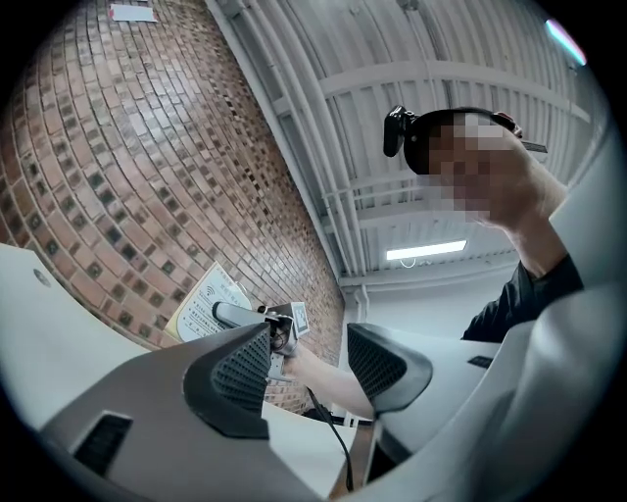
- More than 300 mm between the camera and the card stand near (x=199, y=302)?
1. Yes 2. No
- 2
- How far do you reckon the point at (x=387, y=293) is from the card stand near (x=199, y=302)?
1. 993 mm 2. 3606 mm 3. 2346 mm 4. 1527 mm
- 2
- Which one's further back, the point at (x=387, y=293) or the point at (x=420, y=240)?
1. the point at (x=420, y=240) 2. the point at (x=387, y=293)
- 2
